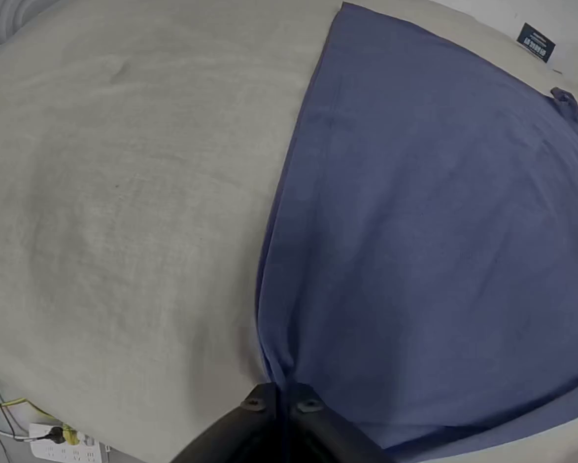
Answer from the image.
**how far behind the spot at [520, 299], depth-wise, is the spot at [284, 103]? Measure in inches.**
Approx. 2 inches.

**Guess how far the spot at [264, 286] is from the lens. Measure in inches.**
Approx. 5 inches.

**Estimate how far from the lens the spot at [330, 228] is. Measure in inches.**
Approx. 6 inches.

**How far is the spot at [395, 231] from me, looking through this camera? Measure in inches.**
Approx. 6 inches.

**How far does the camera sit from the spot at [499, 228]? Measure in inches.**
Approx. 6 inches.

